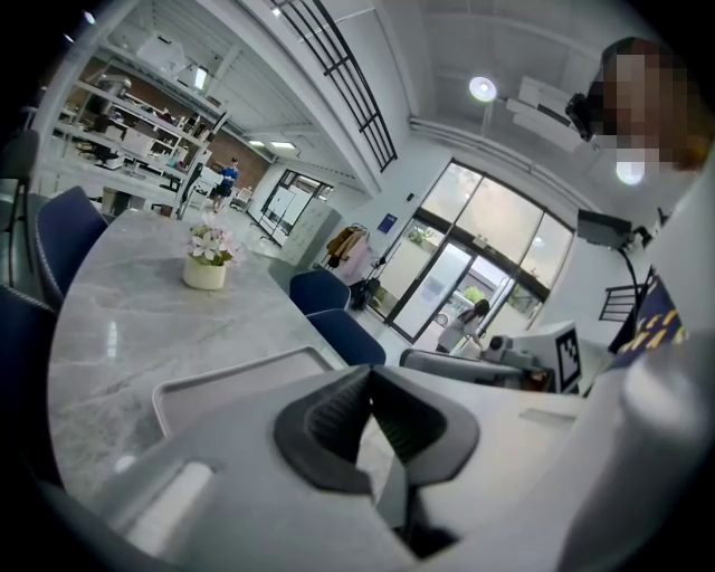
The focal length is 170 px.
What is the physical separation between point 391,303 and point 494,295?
232.0cm

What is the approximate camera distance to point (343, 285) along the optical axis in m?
1.086

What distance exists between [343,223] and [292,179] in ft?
9.309

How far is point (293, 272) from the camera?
3674 mm

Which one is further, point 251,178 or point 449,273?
point 251,178

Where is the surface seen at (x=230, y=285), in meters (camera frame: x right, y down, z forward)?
(-0.454, 0.002, 0.481)

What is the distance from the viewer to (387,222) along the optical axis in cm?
385.2

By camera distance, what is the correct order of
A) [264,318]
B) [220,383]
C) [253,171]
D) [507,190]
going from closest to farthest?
[220,383], [264,318], [507,190], [253,171]

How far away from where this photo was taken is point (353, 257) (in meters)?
3.618

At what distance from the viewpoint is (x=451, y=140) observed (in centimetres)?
311.0

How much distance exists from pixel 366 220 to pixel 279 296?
147.50 inches

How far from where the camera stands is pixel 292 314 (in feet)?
1.948

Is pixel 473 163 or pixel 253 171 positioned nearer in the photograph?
pixel 473 163

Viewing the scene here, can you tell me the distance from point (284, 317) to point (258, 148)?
265.72 inches

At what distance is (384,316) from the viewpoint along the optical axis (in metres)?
3.899

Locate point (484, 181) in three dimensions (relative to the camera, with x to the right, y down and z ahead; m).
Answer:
(2.975, -2.587, 3.299)

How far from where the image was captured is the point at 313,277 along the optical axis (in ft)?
3.540

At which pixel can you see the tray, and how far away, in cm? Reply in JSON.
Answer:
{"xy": [225, 377], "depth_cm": 23.5}
